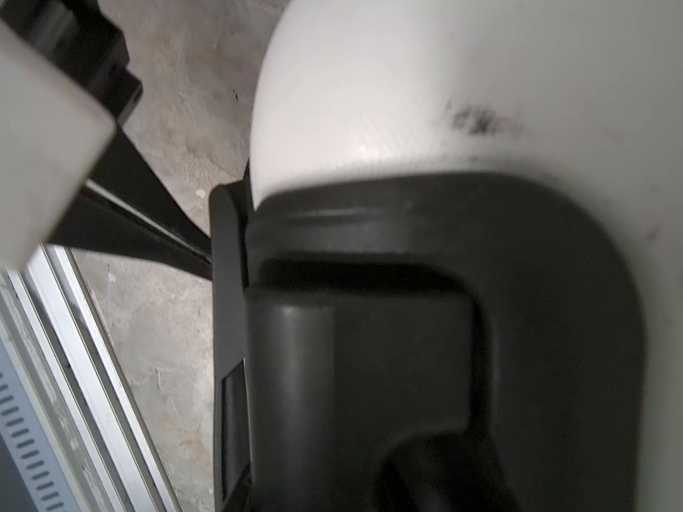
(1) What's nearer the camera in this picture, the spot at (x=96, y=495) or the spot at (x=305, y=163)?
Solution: the spot at (x=305, y=163)
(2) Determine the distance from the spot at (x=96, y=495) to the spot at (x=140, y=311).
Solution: About 177 millimetres.
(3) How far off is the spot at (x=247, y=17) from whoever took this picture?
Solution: Approximately 311 millimetres.
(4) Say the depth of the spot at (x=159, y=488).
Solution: Somewhere near 320 millimetres.
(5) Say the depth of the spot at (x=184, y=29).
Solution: Close to 308 millimetres.
